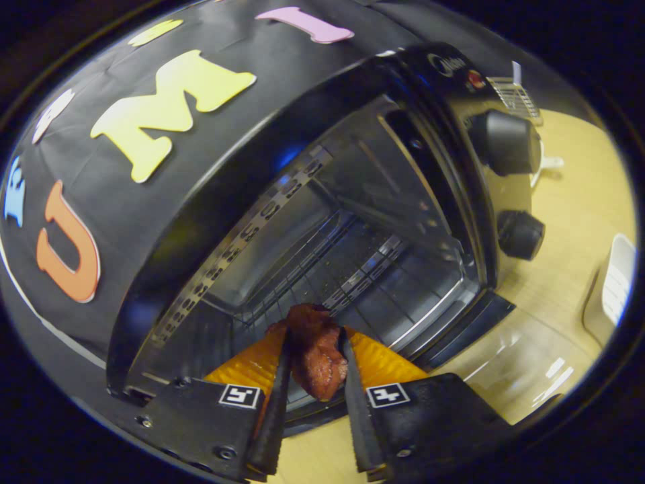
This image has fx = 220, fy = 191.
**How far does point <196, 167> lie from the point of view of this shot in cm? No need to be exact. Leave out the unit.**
36

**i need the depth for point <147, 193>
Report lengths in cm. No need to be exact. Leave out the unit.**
33

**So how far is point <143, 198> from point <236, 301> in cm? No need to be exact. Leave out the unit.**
33

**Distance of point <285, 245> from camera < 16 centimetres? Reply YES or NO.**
NO.

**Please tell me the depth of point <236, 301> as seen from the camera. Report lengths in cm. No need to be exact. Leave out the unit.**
28

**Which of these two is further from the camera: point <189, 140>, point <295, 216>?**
point <189, 140>

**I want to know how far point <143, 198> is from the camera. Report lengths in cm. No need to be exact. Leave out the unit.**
33

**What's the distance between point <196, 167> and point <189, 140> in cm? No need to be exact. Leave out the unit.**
7

